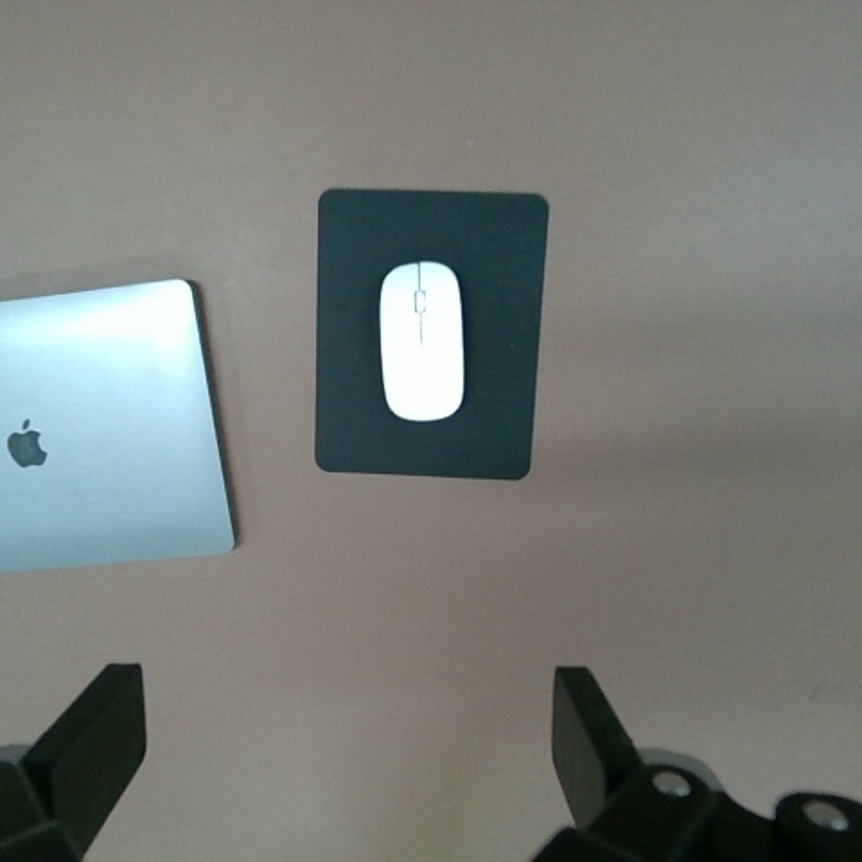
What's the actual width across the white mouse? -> 5.7 centimeters
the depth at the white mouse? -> 48.6 centimeters
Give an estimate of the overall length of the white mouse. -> 11.2 centimeters
